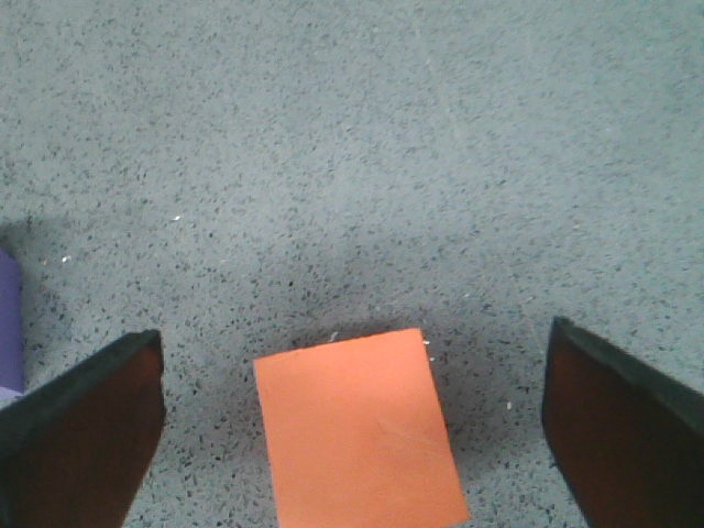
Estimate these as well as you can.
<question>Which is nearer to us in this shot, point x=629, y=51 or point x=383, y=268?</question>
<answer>point x=383, y=268</answer>
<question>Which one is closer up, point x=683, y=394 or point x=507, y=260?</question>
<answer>point x=683, y=394</answer>
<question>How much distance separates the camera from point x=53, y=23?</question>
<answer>around 308 mm</answer>
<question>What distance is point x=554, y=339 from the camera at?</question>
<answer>around 101 mm</answer>
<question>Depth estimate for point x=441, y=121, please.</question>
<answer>around 308 mm</answer>
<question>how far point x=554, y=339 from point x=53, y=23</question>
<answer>around 324 mm</answer>
